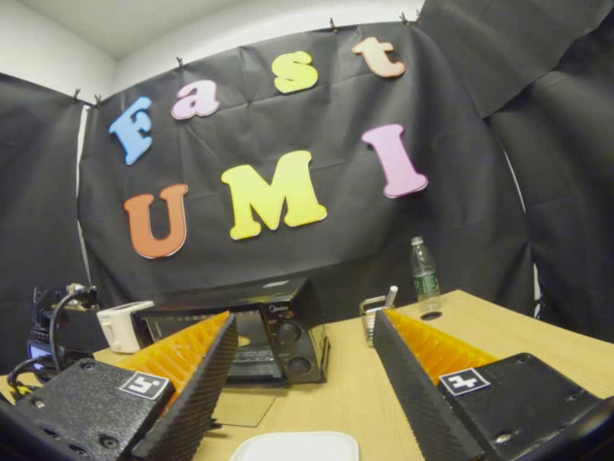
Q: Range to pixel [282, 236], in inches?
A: Depth: 37.4 inches.
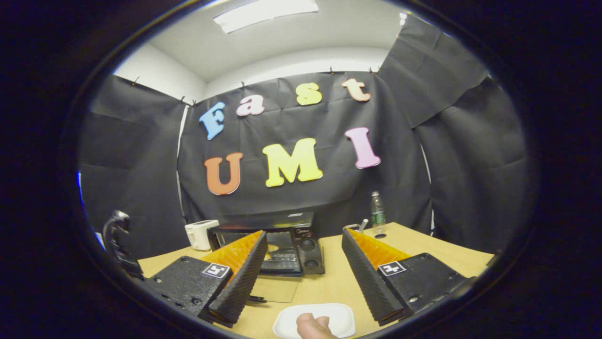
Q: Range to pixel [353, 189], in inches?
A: Depth: 33.6 inches.
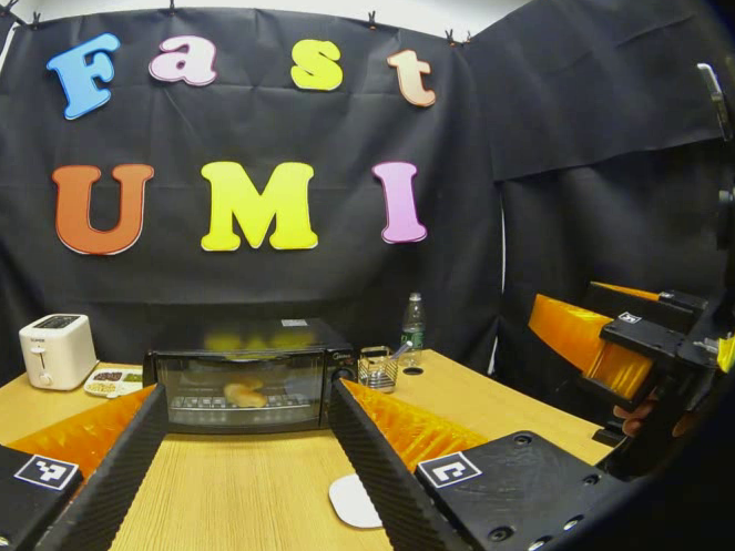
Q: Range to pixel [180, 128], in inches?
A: Depth: 31.4 inches.
